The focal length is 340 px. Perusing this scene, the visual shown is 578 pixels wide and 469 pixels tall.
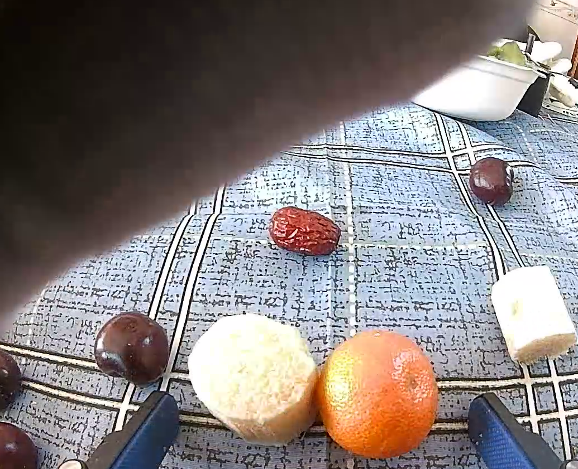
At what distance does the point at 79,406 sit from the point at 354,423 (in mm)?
108

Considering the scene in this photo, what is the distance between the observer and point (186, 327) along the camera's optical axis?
0.428ft

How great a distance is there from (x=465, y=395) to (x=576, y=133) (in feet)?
1.028

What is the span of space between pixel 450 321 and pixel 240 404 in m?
0.088

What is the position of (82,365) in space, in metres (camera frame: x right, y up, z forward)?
(-0.090, -0.051, 0.119)

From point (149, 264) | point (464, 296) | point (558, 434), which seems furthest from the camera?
point (149, 264)

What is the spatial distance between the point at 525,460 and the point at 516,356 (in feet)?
0.174

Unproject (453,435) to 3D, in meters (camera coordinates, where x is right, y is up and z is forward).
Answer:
(0.054, -0.065, 0.089)

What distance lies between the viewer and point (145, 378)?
0.352 ft

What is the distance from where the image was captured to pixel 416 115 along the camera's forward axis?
0.224 meters

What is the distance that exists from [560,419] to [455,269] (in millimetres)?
82

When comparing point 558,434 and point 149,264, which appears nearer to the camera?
point 558,434

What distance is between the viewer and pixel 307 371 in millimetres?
85

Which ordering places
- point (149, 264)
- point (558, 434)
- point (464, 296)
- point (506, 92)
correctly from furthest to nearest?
point (506, 92), point (149, 264), point (464, 296), point (558, 434)

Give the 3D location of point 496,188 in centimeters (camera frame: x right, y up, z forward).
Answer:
(11.3, 3.0, 16.5)

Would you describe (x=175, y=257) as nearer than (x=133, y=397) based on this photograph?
No

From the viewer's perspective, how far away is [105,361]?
104mm

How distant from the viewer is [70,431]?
9.8cm

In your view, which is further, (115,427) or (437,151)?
(437,151)

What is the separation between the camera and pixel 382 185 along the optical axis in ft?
0.601

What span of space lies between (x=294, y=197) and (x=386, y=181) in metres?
0.053

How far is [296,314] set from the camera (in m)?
0.131

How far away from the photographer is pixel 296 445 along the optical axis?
0.094 meters
